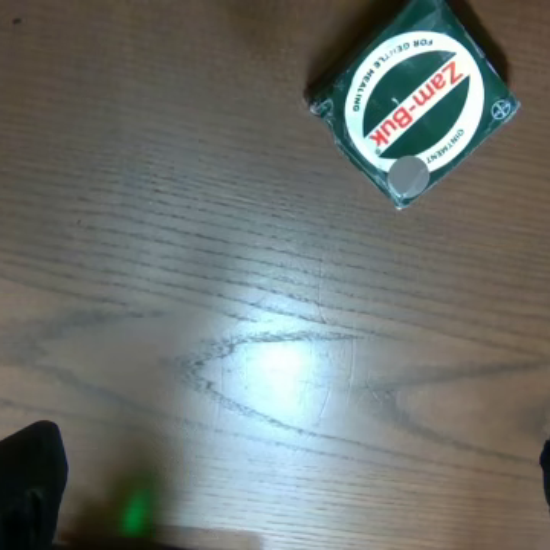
- How far do I shift left or right to line up with the small green box at pixel (413, 106)?
a: 4.5 centimeters right
b: 4.5 centimeters left
- a: 4.5 centimeters right
- Would the hand remain short of the small green box at pixel (413, 106) following a 6 centimeters forward move along its axis?
a: No
b: Yes
- b: Yes
- Does the robot need to move its hand up or down, as its camera sees things, to point at the small green box at pixel (413, 106)?
a: up
b: down
- a: up
